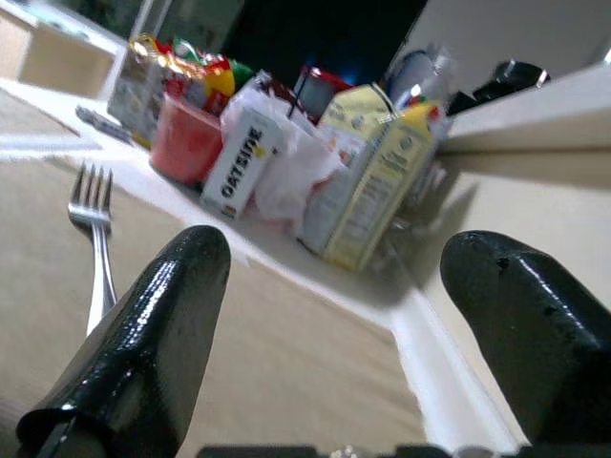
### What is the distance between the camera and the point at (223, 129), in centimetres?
42.8 centimetres.

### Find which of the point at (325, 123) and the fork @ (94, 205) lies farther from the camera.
The point at (325, 123).

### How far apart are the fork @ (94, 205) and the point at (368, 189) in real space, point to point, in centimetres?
28.2 centimetres.

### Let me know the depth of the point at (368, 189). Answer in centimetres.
44.5 centimetres.

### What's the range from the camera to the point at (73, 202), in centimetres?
26.7 centimetres.

